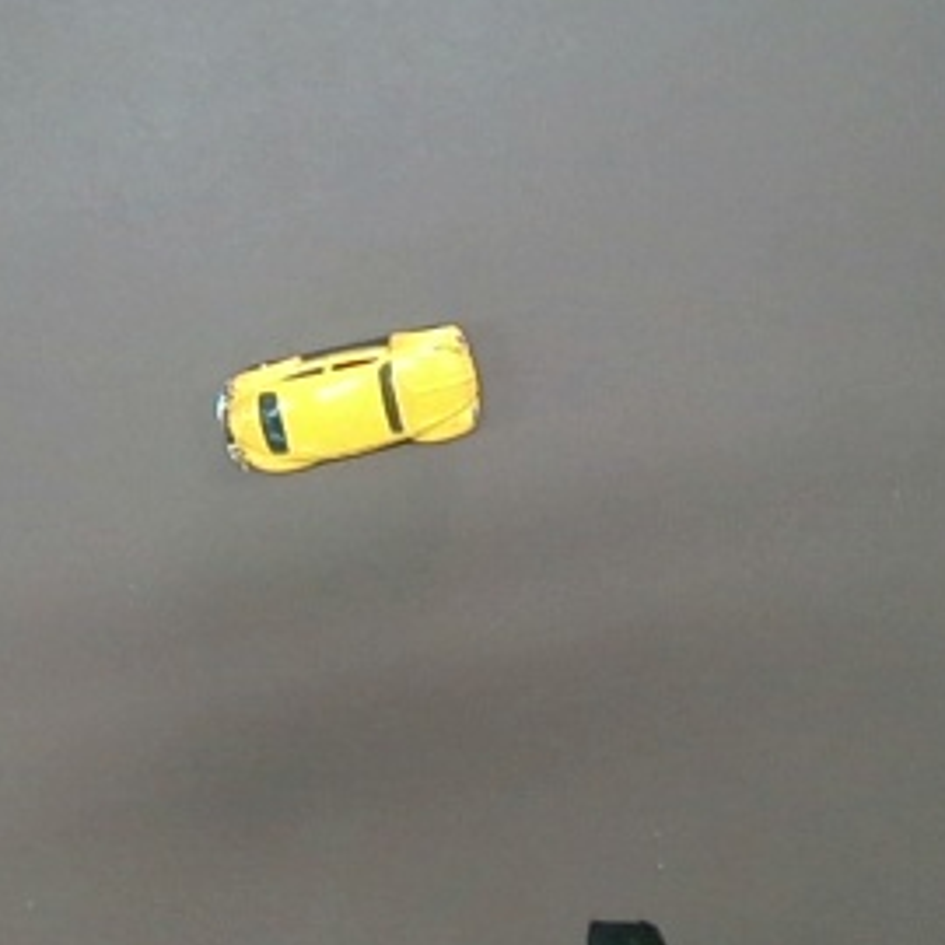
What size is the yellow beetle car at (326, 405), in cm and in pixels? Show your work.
Actual size: about 10.9 cm
Edges: (221, 426), (478, 376)
Apparent size = sqrt((478 - 221)^2 + (426 - 376)^2) = 262 px
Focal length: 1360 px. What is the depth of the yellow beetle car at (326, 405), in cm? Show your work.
Depth = focal length * actual size / apparent size = 1360 * 10.9 / 262 = 56.6 cm
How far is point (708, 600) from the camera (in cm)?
59.5
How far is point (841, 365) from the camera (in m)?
0.578
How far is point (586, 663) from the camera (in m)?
0.600
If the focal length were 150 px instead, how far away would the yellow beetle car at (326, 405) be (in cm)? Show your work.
Depth = focal length * actual size / apparent size = 150 * 10.9 / 262 = 6.2 cm
